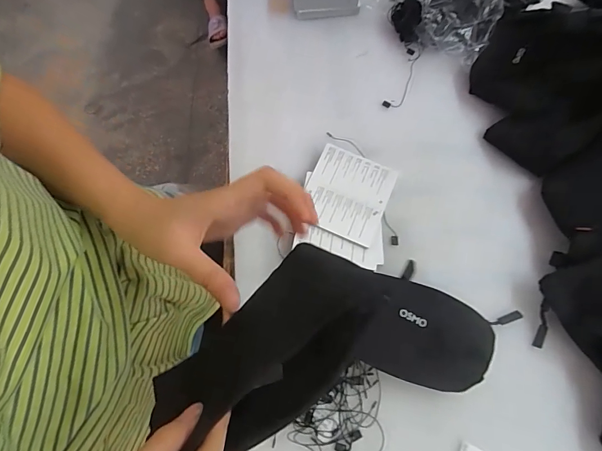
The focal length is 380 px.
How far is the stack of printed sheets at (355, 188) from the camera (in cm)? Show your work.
Edges: (307, 179), (385, 210)
True size ≈ 9.5 cm
Apparent size = √((385 − 307)² + (210 − 179)²) = 84 px
Depth = focal length × true size / apparent size = 380 × 9.5 / 84 = 43.0 cm
